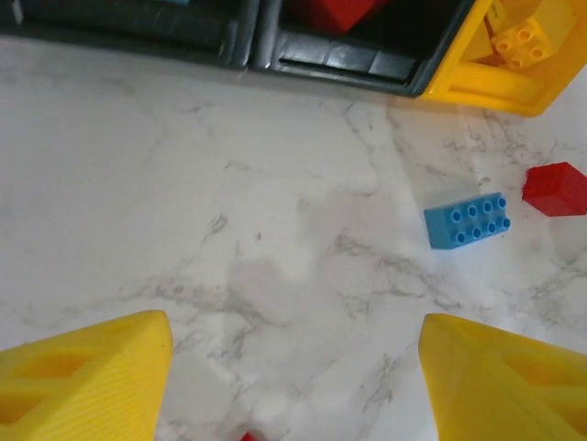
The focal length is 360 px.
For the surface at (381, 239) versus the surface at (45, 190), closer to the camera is the surface at (45, 190).
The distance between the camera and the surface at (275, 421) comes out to 22.6cm.
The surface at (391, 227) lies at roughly 26.5cm from the camera.
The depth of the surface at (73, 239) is 19.1cm.
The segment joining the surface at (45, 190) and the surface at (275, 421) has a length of 19.0cm.
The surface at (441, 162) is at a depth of 28.6cm.
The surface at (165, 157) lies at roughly 21.0cm from the camera.
